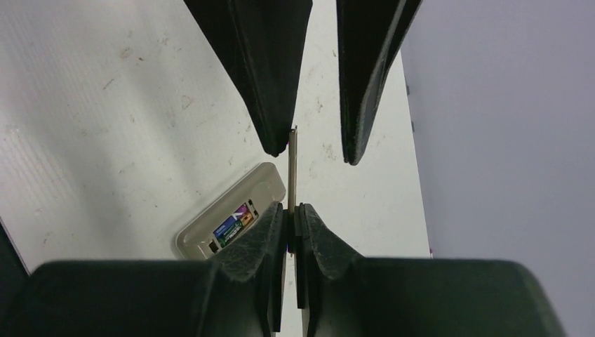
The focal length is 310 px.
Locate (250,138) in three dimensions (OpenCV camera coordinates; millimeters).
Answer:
(-49, -32, 332)

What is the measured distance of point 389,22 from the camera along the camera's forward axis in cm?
8.9

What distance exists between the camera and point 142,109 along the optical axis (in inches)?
9.65

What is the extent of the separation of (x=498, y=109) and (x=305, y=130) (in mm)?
473

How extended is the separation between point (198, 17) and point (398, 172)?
1.945ft

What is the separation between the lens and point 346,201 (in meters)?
0.481

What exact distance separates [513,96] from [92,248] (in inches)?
28.80

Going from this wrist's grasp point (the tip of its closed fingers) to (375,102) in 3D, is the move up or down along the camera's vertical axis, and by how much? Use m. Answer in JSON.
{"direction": "up", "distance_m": 0.042}

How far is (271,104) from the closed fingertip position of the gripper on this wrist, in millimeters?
49

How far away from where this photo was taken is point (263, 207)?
31.5 cm

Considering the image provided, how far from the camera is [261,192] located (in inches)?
12.35

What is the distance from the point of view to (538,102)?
584 mm

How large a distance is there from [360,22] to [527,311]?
0.084 m

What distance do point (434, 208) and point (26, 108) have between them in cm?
81.4

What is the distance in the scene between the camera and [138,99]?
0.243 metres

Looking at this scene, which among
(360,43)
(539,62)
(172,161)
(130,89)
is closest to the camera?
(360,43)

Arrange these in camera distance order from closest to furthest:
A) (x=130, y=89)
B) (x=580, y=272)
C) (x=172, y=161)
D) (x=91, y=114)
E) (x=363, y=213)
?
(x=91, y=114)
(x=130, y=89)
(x=172, y=161)
(x=363, y=213)
(x=580, y=272)

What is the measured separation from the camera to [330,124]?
0.454 metres

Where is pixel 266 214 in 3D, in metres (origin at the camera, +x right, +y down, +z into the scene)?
(-0.011, 0.018, 0.120)

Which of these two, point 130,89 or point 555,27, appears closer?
point 130,89

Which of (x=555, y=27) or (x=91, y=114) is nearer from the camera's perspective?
(x=91, y=114)

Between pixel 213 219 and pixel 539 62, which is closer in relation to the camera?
pixel 213 219

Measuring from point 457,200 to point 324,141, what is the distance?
48.6 centimetres

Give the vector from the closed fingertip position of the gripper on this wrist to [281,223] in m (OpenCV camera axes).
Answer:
(-0.003, 0.004, -0.025)

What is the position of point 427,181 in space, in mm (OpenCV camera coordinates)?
(340, 34, 780)

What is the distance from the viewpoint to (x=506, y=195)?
0.672m

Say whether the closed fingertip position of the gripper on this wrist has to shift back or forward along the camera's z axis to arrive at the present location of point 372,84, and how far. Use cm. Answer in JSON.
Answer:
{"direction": "back", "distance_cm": 4.8}
